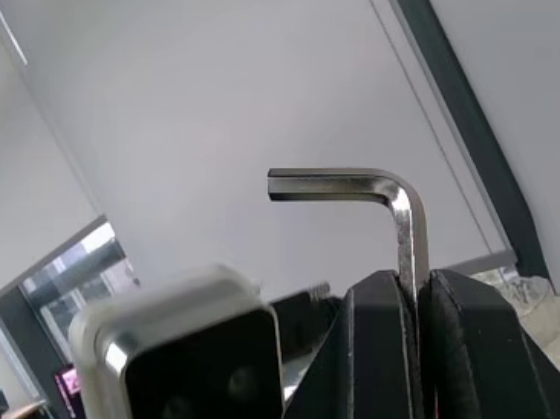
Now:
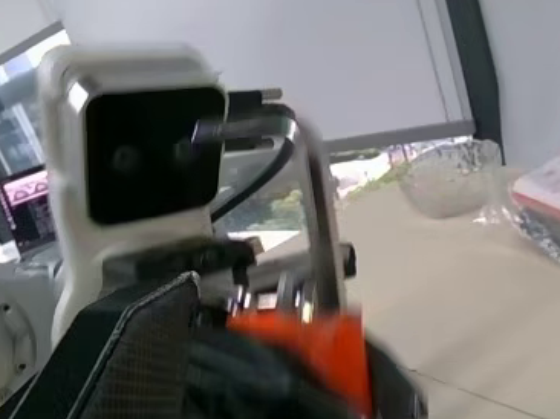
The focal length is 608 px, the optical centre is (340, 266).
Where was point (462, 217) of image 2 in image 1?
hidden
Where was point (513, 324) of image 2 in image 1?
out of view
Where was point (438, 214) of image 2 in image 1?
hidden
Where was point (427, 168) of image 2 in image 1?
hidden
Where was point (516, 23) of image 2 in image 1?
[539, 157]
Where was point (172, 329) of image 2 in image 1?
on the gripper
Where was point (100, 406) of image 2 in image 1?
on the gripper
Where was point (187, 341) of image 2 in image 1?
on the gripper
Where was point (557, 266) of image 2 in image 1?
out of view
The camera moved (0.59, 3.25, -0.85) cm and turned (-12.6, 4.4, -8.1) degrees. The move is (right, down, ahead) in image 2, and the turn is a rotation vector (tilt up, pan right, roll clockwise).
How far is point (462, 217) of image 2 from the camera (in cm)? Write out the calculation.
In image 1: hidden, so can't triangulate
Depth by eye ~ 64.7 cm
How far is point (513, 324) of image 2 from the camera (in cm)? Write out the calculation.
In image 1: out of view, so can't triangulate
Depth by eye ~ 42.0 cm
